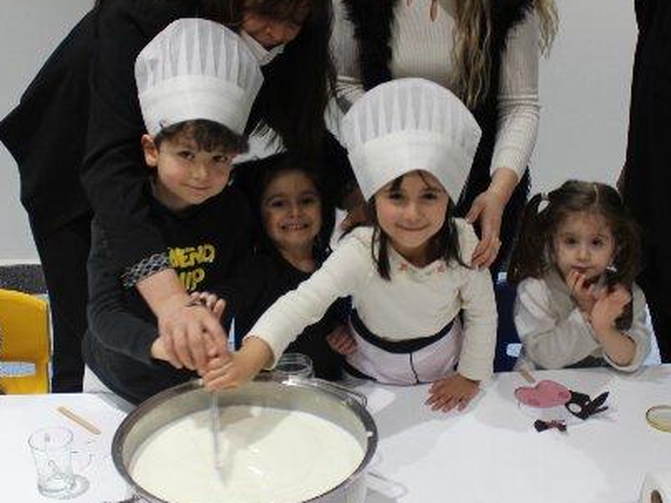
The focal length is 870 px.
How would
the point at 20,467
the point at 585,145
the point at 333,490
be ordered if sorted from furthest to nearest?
1. the point at 585,145
2. the point at 20,467
3. the point at 333,490

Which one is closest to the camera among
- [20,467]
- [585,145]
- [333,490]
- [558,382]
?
[333,490]

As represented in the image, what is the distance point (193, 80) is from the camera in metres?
1.40

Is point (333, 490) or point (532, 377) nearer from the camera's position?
point (333, 490)

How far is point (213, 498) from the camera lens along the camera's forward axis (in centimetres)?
120

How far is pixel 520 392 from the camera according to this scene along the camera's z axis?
1629mm

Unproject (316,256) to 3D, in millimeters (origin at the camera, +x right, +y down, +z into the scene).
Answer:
(-44, 11, 1980)

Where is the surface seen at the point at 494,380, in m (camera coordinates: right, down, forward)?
(0.30, 0.25, 1.69)

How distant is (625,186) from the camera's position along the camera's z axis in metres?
2.14

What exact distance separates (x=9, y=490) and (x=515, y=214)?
1272 mm

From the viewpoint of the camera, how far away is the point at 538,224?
1.95 m

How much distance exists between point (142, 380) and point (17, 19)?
7.30ft

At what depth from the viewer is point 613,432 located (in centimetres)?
153

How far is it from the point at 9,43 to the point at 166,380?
2250mm

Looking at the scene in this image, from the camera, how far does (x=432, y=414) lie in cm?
157

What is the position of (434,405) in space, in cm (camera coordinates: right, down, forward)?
(18, 28, 159)

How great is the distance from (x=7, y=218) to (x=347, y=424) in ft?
8.88

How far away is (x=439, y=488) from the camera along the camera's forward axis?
1370 mm

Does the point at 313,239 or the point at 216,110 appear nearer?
the point at 216,110

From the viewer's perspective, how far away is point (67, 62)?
1792 millimetres

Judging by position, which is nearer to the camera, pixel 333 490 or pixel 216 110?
pixel 333 490

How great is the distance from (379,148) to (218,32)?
1.09ft

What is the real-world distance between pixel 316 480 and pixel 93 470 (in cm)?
40
